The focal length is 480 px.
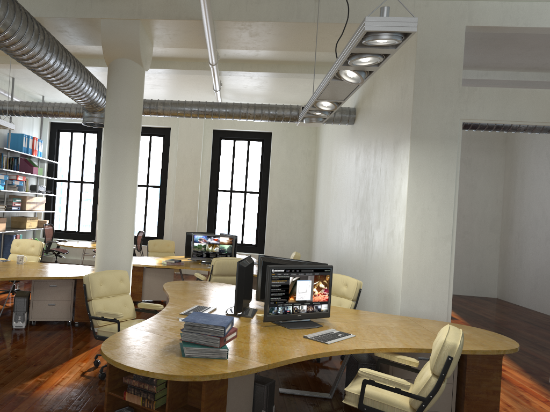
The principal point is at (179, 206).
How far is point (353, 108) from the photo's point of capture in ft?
28.1

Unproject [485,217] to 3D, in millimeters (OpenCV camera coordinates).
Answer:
(7758, 293, 12098)

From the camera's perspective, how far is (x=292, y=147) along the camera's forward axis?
41.5 feet

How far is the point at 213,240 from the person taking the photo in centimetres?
892

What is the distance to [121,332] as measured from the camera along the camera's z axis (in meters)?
3.74

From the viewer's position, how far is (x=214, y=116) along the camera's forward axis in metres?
8.85

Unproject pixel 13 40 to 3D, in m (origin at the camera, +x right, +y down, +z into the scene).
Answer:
(-1.73, -1.72, 4.95)

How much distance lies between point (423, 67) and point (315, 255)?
6.66 metres

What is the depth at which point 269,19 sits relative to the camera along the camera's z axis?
593 cm

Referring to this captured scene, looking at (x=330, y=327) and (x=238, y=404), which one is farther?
(x=330, y=327)

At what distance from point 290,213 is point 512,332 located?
565 cm

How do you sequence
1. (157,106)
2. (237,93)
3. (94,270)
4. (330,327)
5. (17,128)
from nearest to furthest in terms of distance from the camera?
(330,327)
(94,270)
(157,106)
(237,93)
(17,128)

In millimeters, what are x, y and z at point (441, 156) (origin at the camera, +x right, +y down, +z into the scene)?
(3114, -586, 5675)

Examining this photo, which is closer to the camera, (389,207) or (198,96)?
(389,207)

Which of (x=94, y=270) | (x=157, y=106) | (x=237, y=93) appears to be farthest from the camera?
(x=237, y=93)

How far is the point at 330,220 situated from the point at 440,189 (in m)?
4.46

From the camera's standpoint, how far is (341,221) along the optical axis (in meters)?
9.09

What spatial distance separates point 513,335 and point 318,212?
4.72m

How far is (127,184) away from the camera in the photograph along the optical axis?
645 cm

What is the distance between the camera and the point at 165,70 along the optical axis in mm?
8871

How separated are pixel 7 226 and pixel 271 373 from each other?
8.55 meters

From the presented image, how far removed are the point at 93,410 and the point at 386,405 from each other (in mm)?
2301

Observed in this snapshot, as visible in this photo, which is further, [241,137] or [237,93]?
[241,137]
